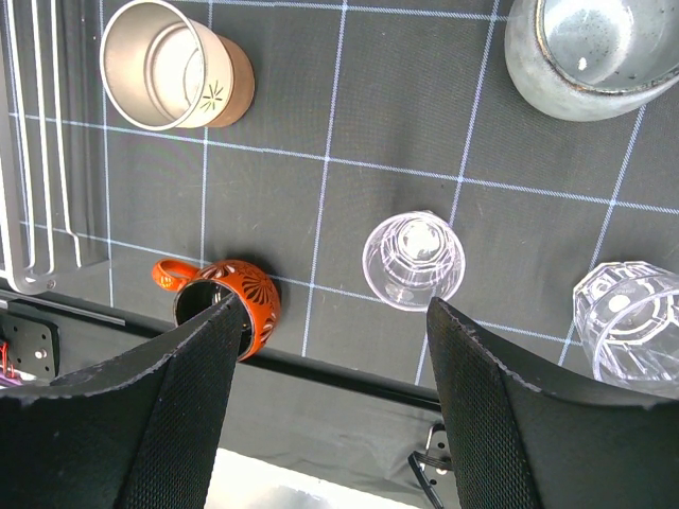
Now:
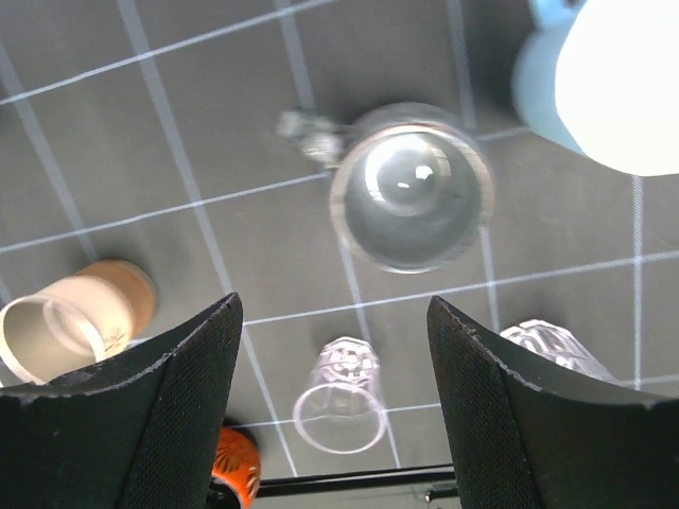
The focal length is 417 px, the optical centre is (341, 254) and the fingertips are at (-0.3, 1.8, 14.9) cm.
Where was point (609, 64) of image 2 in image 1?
out of view
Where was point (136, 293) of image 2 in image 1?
[243, 72]
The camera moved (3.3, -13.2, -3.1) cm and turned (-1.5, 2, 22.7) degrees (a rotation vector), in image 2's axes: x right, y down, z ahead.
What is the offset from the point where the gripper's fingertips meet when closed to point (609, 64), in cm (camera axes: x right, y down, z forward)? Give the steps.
Same point in image 1: out of view, so can't triangulate
Estimated depth ≈ 16.2 cm
Right of the camera ≈ 10.6 cm
Down from the camera ≈ -7.5 cm
Offset = (right, down, depth) - fingertips = (10.6, -7.5, 16.2) - (-0.3, 1.8, 14.9) = (10.9, -9.3, 1.3) cm
Between the fingers? no
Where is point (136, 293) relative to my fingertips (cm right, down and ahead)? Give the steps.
Same point in image 1: (243, 72)
Lens distortion: small
Corrected for the turn = (243, 72) rotated by (1.5, -2, -22.7) degrees = (160, 113)
Disparity in y = 113 - 293 = -180 px
Pixels from centre = 113 - 254 = -141 px
Depth = (focal length × move down - pixels from centre × move ahead) / disparity = (417 × (-13.2) - (-141) × (-3.1)) / (-180) = (-5504.4 - 437.1) / (-180) = -5941.5 / (-180) = 33.0 cm
Right of the camera ≈ -16.4 cm
Down from the camera ≈ 3.1 cm
Offset = (right, down, depth) - fingertips = (-16.4, 3.1, 33.0) - (-0.3, 1.8, 14.9) = (-16.1, 1.3, 18.1) cm
Between the fingers? no
